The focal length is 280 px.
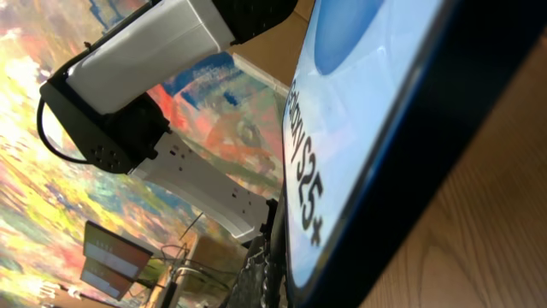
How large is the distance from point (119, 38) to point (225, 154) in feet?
3.067

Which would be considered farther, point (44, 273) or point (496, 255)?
point (44, 273)

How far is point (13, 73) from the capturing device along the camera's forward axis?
41.81 inches

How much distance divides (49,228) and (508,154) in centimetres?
246.9

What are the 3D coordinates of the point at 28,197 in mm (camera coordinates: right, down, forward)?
(-1485, 272, 1682)

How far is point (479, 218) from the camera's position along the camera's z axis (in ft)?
1.019

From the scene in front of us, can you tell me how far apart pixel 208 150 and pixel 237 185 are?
77.2 cm

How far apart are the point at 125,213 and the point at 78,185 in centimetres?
29.1

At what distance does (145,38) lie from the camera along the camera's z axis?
225 mm

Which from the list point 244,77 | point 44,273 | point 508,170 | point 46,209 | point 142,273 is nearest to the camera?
point 508,170

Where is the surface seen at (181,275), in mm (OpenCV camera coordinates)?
(-469, 642, 1449)

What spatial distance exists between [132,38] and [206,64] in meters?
0.713

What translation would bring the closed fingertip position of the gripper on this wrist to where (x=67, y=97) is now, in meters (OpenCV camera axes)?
(-0.194, -0.088, 0.167)

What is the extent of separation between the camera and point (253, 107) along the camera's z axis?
987 mm

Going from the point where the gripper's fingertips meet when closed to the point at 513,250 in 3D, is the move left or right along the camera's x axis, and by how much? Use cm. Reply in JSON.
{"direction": "right", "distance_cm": 23.6}

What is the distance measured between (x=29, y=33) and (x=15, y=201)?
133.1 cm

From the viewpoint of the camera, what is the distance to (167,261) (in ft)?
5.754

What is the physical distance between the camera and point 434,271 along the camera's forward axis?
324 millimetres

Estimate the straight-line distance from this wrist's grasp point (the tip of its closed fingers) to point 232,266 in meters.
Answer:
1.640

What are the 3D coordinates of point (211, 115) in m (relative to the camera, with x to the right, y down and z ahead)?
(-0.222, -0.138, 1.038)

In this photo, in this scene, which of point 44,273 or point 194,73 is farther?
point 44,273

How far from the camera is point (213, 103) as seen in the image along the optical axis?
1.002m

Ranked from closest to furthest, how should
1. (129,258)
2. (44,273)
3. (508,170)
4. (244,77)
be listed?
(508,170)
(244,77)
(129,258)
(44,273)

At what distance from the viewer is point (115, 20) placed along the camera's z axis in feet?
2.815

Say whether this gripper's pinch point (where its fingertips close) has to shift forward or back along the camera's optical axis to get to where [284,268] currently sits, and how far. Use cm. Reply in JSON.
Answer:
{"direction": "back", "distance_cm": 2.3}

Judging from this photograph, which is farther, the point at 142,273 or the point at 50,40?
the point at 142,273

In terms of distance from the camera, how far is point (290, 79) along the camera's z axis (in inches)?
34.72
